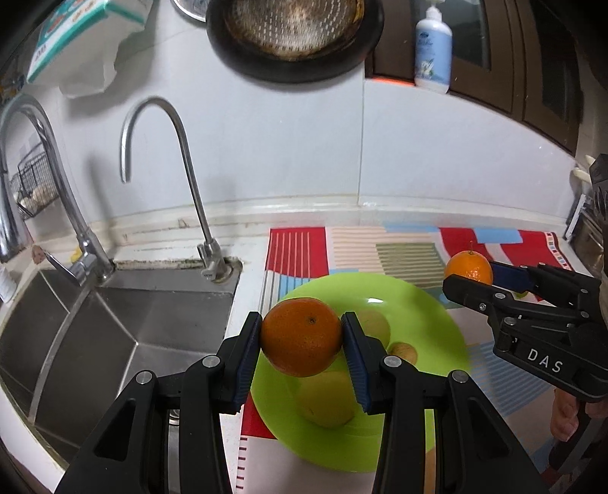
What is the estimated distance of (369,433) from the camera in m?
0.148

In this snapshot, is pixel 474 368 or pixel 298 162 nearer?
pixel 474 368

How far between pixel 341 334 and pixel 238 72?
1.083 feet

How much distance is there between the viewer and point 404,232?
360mm

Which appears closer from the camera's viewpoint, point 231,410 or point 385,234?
point 231,410

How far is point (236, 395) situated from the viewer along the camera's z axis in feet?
0.220

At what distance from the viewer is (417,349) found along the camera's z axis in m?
0.208

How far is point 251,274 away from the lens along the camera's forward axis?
31.6 centimetres

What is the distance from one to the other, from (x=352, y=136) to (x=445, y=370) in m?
0.317

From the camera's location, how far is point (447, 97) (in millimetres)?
238

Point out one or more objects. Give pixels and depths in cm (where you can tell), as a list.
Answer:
- curved tap (182, 151): 21.7 cm
- steel sink (125, 315): 28.6 cm
- pan (292, 34)
- green plate (429, 315): 22.7 cm

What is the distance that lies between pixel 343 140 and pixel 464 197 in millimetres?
254

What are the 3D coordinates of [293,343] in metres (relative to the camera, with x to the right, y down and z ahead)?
(-0.003, 0.037, 0.098)

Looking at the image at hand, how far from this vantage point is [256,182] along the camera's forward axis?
347 millimetres

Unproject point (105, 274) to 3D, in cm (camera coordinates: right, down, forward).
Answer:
(-38.6, 3.1, 34.0)

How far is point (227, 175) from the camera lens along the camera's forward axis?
337 millimetres

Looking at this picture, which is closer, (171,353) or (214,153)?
(171,353)

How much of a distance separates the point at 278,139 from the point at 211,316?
0.861ft
